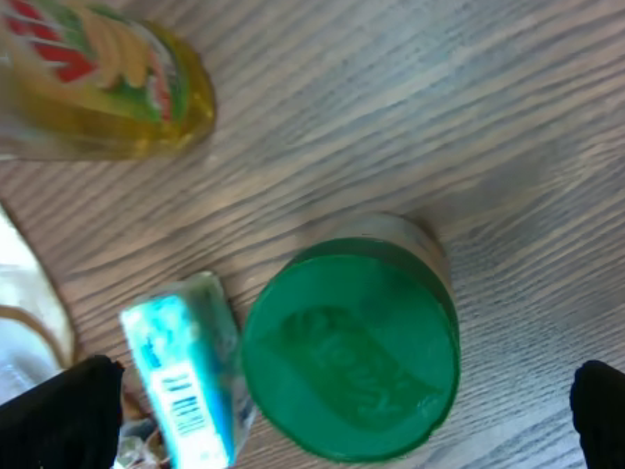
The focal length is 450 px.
Q1. If you stuck a marker halfway between the green-lidded jar and the bottle at <57, 80>, which side of the marker would the green-lidded jar be on, left or right?
A1. right

Q2. To group a napkin with the bottle at <57, 80>, which side of the photo, left or right, should it be placed on?
A2. left

Q3. If a horizontal line swept up the image from its bottom edge, which would it touch first, the green-lidded jar or the bottle at <57, 80>?
A3. the green-lidded jar

